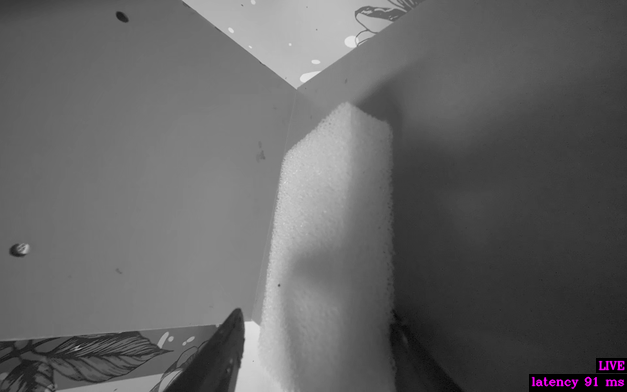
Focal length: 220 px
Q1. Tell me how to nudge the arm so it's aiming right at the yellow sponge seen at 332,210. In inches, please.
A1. Move 0.4 in to the right and 1.5 in up.

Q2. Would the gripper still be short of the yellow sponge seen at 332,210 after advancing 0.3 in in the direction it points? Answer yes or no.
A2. Yes

